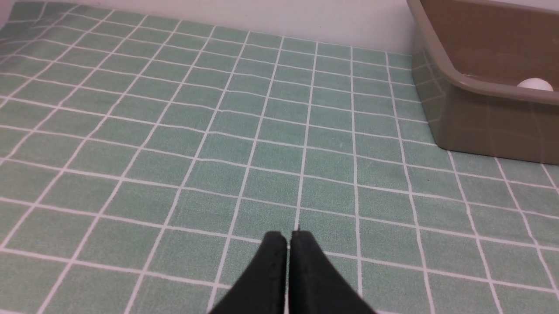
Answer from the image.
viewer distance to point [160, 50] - 0.477m
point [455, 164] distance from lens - 0.393m
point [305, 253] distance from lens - 0.099m
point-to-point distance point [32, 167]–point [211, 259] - 0.162m
